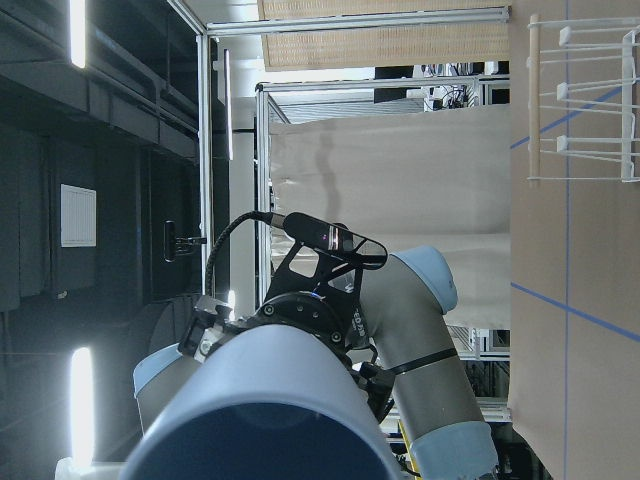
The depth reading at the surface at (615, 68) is 680 mm.
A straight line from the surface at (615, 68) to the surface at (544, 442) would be 746 mm long.
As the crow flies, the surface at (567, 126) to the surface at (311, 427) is 845 mm.
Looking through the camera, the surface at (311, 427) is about 182 mm away.
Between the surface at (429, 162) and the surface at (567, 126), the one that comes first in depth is the surface at (567, 126).
